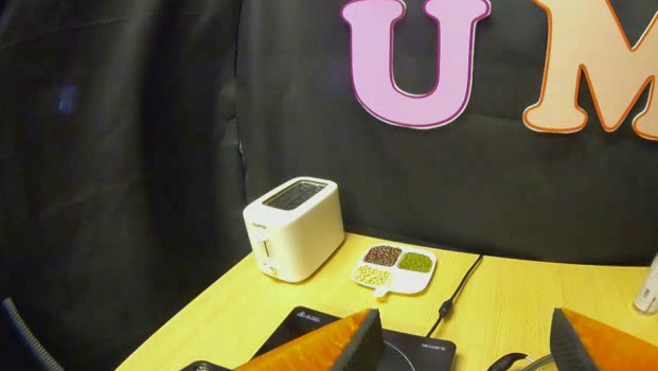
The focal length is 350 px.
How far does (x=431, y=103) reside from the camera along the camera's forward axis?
1.923 ft

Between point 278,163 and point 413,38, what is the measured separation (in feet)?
1.626

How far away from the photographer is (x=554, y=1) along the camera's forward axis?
1.224ft

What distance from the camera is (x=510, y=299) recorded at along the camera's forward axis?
52.1cm

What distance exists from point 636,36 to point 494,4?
25.3 cm

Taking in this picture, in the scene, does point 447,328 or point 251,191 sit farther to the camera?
point 251,191

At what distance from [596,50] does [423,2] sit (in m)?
0.321

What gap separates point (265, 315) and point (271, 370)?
0.536m

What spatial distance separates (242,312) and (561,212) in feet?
2.155

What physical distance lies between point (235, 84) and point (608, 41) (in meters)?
0.847

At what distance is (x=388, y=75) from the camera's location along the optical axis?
0.612m

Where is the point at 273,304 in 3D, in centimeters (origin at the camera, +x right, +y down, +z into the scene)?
(-12.4, 25.2, 61.6)

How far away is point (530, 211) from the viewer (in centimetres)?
56.7

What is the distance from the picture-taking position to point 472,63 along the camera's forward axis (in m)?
0.507

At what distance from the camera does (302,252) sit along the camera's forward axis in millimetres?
635

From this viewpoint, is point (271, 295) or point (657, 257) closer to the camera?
point (657, 257)

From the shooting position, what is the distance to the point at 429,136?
0.619m

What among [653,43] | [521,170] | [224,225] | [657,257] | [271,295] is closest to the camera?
[653,43]

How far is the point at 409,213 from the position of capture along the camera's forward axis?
73.2 centimetres

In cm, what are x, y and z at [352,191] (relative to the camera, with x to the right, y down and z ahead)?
(5.4, 1.5, 79.7)

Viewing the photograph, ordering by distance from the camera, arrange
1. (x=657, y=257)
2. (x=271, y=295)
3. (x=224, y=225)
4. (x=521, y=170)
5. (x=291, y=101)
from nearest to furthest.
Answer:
(x=657, y=257), (x=521, y=170), (x=271, y=295), (x=291, y=101), (x=224, y=225)

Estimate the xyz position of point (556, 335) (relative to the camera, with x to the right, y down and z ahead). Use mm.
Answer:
(93, 81, 113)
